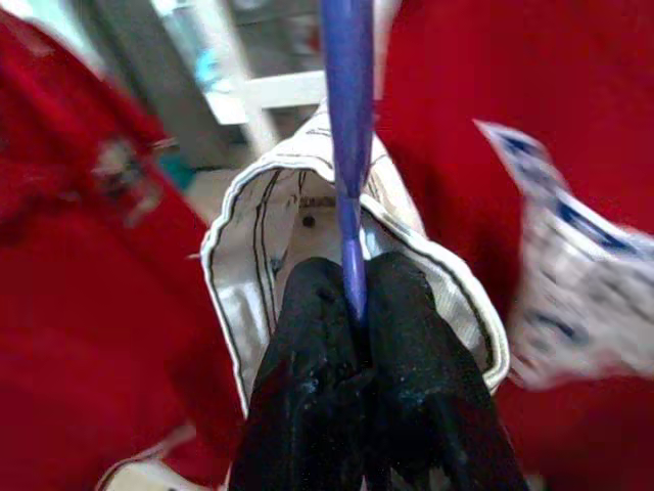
Q: Can you tell how far the blue shaft at (349, 153) is from the camera? No need to be exact.
A: about 74 millimeters
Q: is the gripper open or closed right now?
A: closed on something
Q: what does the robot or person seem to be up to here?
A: handling clothes with a hanger, it seems
Q: The point at (486, 389) and the point at (240, 179): which one is nearer to the camera?
A: the point at (486, 389)
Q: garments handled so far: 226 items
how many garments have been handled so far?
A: 226 items
Q: Find the distance between the point at (212, 247) and the camera. No need to be exact.
A: about 126 millimeters
Q: nearer the camera? the point at (347, 43) or the point at (263, 182)
A: the point at (347, 43)
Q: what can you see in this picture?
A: a black gripper is holding a purple-blue rod in front of a white piece of fabric with dark stitching, with red fabric on both sides.
